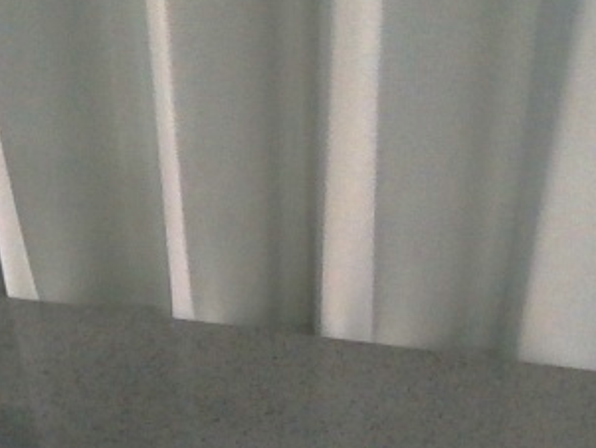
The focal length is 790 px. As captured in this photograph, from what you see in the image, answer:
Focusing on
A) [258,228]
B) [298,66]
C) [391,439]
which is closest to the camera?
[391,439]

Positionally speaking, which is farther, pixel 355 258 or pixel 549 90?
pixel 355 258

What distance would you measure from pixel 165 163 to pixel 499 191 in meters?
0.26

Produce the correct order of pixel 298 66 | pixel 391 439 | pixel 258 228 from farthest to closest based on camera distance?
pixel 258 228 > pixel 298 66 > pixel 391 439

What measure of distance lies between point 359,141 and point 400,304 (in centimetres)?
14.5

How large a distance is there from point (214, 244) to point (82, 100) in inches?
6.39

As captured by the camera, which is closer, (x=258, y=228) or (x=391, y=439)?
(x=391, y=439)

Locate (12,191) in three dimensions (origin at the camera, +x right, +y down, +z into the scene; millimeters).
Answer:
(-241, -28, 653)

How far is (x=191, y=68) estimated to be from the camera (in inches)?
22.97

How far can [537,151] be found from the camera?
1.975ft

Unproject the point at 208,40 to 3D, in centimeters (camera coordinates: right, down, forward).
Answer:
(-6.5, -13.2, 58.0)

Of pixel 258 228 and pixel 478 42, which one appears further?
pixel 258 228

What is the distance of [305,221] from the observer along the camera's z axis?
670mm

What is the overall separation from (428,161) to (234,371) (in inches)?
8.66

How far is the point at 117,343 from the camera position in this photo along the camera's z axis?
65.3cm

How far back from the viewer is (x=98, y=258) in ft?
2.35

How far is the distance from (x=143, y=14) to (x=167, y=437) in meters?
0.32

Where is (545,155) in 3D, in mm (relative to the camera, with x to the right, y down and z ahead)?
(180, -49, 598)

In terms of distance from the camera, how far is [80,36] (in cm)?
62.7

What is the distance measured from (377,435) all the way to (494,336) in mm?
182

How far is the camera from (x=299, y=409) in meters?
0.58

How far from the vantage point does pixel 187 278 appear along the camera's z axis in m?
0.67

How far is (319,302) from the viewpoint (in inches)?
26.80
